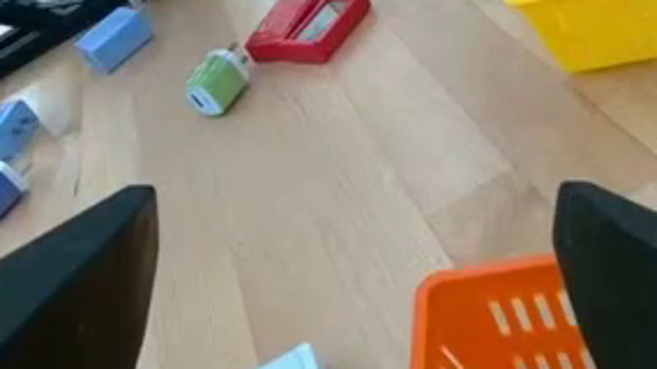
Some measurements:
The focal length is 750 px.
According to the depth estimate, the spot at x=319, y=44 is 47.6 cm from the camera.
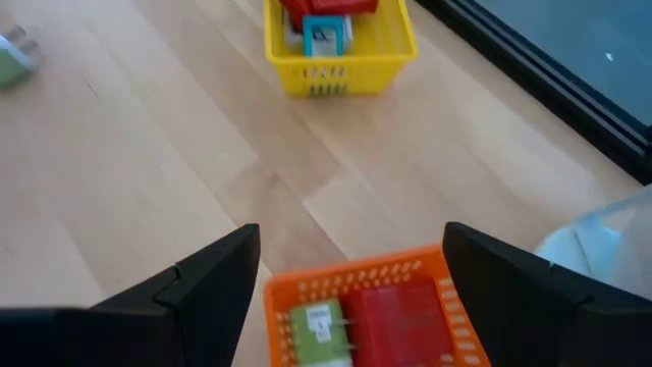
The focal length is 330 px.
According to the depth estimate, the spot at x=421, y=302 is 19.7 cm from the camera.
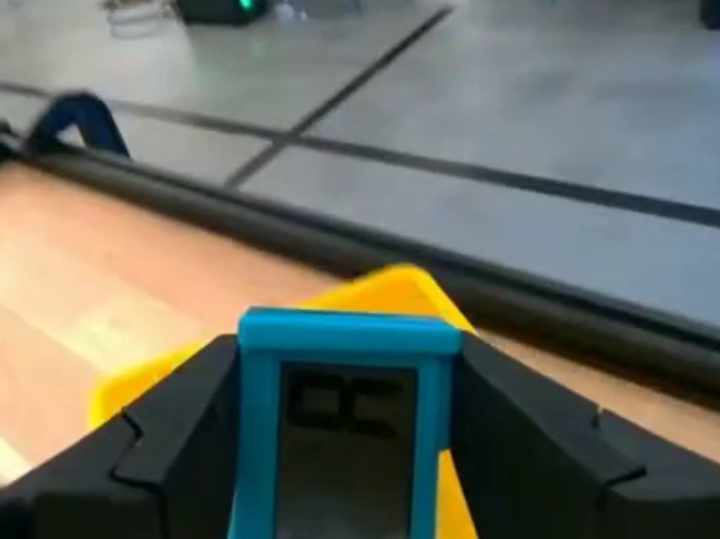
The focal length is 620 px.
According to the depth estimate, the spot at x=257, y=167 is 207.4 cm from the camera.
